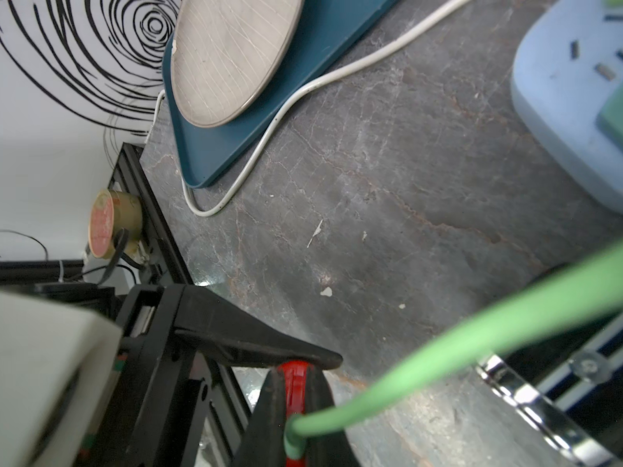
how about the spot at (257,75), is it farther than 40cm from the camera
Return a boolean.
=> false
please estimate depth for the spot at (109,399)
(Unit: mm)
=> approximately 93mm
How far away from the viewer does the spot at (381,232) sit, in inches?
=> approximately 7.3in
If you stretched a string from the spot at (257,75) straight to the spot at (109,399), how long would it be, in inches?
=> approximately 9.5in
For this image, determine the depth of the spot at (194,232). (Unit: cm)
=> approximately 30.9cm
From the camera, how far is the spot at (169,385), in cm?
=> approximately 10.9cm
